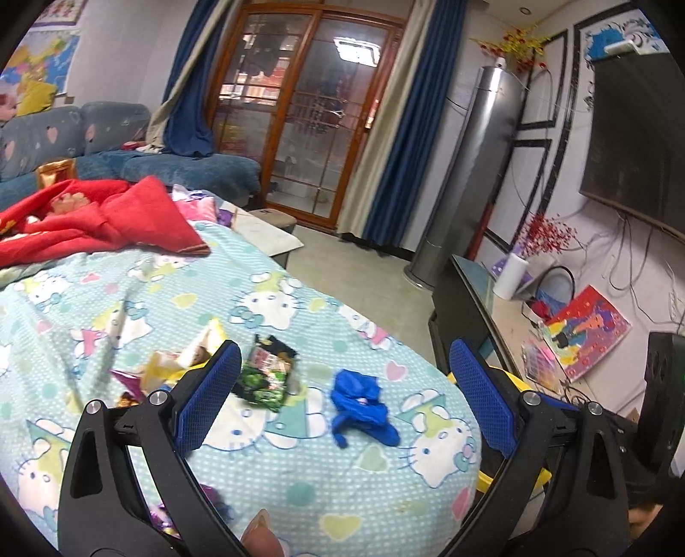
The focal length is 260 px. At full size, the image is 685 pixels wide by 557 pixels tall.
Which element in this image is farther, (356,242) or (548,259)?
(356,242)

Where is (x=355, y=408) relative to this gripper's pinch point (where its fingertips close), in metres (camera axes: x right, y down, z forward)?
(0.011, 0.082, 0.074)

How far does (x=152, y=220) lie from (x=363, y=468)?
0.454 metres

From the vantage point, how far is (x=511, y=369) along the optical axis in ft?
2.017

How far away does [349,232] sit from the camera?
7.379 ft

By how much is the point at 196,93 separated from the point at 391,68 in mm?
1825

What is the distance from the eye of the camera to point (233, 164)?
1808 mm

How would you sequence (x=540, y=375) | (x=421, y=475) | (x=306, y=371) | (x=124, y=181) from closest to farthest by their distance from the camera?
(x=421, y=475), (x=306, y=371), (x=124, y=181), (x=540, y=375)

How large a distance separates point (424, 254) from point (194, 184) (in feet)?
5.480

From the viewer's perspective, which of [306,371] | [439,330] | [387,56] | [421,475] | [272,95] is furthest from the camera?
[272,95]

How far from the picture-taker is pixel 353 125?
214.2 centimetres

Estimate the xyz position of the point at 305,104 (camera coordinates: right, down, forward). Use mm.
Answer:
(-342, -1586, 2111)

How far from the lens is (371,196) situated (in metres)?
2.018

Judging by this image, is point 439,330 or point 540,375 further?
point 439,330

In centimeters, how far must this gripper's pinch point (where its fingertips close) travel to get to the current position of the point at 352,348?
20.1

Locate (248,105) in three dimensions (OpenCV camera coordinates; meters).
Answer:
(-0.938, -1.669, 2.127)

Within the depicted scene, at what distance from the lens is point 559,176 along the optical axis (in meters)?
0.999

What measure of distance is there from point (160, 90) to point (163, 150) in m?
1.066

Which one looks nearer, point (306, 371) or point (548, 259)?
point (306, 371)

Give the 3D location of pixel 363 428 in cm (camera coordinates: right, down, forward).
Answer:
(1.9, 14.2, 21.1)

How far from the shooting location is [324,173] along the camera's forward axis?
2360 millimetres

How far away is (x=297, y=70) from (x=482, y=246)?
88.25 inches

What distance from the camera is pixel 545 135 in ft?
3.742

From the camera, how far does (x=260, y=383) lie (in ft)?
0.731

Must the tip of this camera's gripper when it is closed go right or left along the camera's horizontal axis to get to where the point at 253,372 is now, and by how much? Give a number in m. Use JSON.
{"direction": "left", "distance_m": 0.083}

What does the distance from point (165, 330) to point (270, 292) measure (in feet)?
0.527

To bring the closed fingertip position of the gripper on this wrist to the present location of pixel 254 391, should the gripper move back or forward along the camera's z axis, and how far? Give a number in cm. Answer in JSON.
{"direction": "forward", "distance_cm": 8.4}
